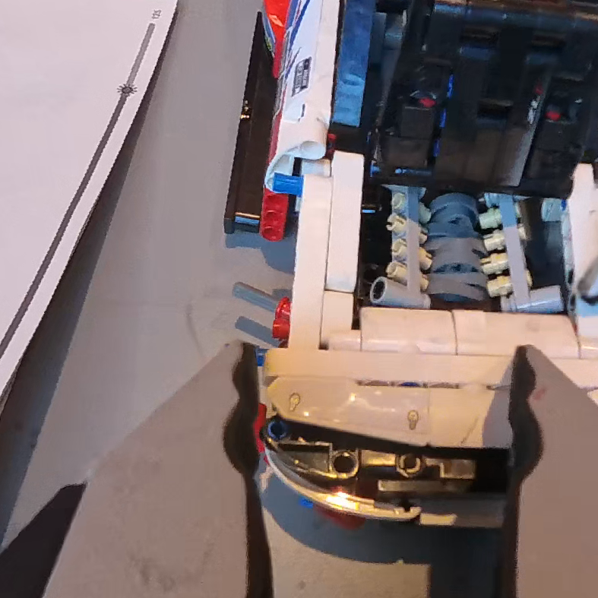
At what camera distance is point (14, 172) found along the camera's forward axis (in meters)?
0.221

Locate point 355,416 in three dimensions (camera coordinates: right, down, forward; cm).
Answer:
(1.4, 2.9, 14.0)

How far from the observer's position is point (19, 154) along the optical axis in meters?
0.225

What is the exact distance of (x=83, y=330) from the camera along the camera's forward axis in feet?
0.657

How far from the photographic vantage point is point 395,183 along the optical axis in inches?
6.70

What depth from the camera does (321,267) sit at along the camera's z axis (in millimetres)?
164

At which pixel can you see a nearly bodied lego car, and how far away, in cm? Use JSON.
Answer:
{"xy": [454, 87], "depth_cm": 15.0}

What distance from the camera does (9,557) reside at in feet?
0.267

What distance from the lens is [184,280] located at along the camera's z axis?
21.0 cm

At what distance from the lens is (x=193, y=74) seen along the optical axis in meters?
0.254
